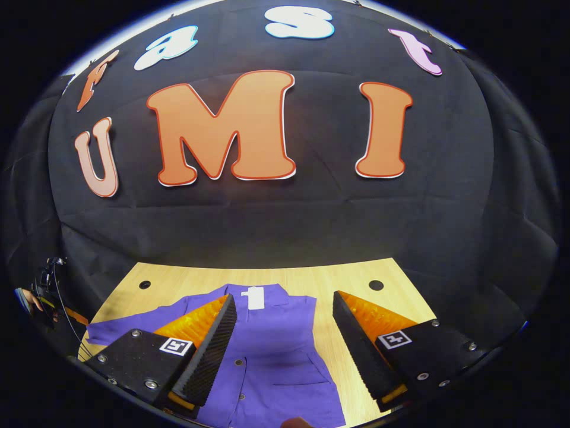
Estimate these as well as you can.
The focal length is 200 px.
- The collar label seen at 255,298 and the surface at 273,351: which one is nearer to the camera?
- The surface at 273,351.
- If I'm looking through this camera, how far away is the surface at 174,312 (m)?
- 0.444 m.
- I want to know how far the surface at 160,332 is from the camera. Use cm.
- 7.2 cm.
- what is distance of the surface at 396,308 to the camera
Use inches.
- 18.0 in.
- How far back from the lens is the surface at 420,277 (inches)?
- 28.5 in.
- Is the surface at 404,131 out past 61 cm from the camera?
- No.
